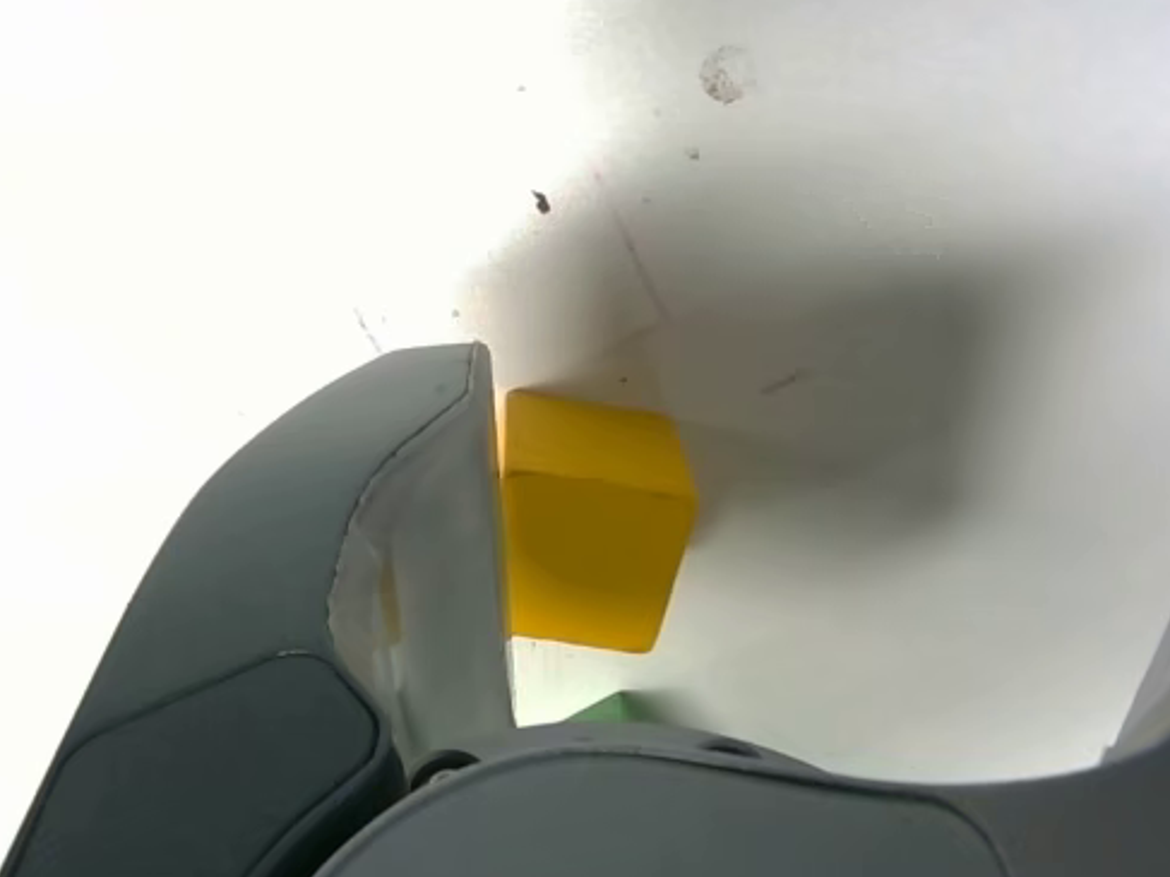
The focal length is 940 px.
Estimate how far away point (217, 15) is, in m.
0.188
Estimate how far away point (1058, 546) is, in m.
0.233
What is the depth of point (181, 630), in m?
0.078
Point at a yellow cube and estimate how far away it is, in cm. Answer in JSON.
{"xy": [594, 520], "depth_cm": 18.8}
